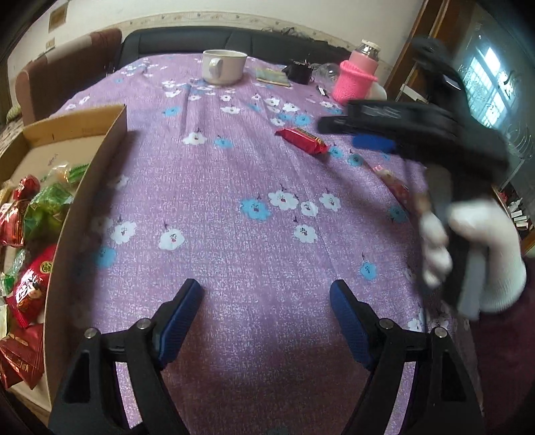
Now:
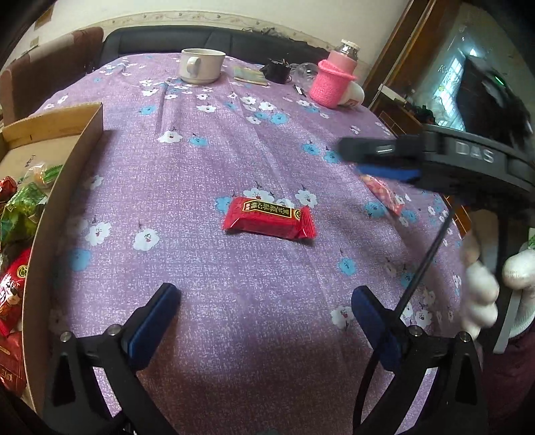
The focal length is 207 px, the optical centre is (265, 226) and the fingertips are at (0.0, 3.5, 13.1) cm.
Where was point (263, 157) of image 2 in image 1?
[288, 160]
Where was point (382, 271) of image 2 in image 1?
[402, 277]
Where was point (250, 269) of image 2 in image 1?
[273, 271]
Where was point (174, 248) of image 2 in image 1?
[199, 248]
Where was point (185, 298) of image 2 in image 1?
[208, 297]
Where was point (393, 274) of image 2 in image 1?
[413, 279]
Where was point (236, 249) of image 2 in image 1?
[260, 251]
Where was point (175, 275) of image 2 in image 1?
[199, 275]
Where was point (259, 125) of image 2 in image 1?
[283, 127]
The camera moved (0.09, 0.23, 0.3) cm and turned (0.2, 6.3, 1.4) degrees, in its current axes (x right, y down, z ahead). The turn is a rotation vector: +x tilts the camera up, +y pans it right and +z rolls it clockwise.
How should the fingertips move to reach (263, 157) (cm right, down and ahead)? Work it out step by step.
Same point in image 1: (288, 160)
Lens distortion: small
With the camera's turn undone = (288, 160) rotated by (-0.2, -6.3, -1.4) degrees = (264, 161)
Shift in y = 161 − 157 = 4 px, too small to triangulate
Depth ≈ 21.3 cm
Right of the camera ≈ -0.2 cm
Down from the camera ≈ -7.4 cm
Offset = (right, down, depth) − fingertips = (-0.2, -7.4, 21.3) − (0.0, 3.5, 13.1) = (-0.2, -10.9, 8.2) cm
Between the fingers? no
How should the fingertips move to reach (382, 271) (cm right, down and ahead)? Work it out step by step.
Same point in image 1: (402, 277)
Lens distortion: too large to triangulate
Depth ≈ 17.1 cm
Right of the camera ≈ 11.2 cm
Down from the camera ≈ 4.3 cm
Offset = (right, down, depth) − fingertips = (11.2, 4.3, 17.1) − (0.0, 3.5, 13.1) = (11.2, 0.8, 4.0) cm
Between the fingers? no
